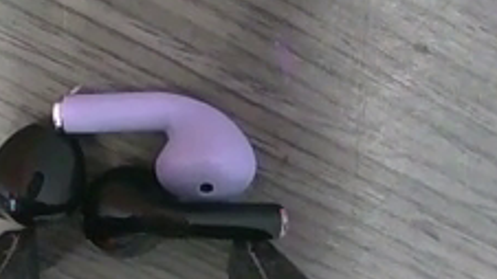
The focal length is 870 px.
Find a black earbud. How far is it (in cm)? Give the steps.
Position in the image: (128, 214)
Opposite edges: (84, 211), (284, 211)
Size in the image = 284 - 84 = 200 px
Actual size ≈ 3.3 cm
Distance from the camera = focal length × actual size / size in the image = 870 × 3.3 / 200 = 14.4 cm
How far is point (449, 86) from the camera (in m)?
0.137
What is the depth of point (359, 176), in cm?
14.4
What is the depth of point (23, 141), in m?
0.141
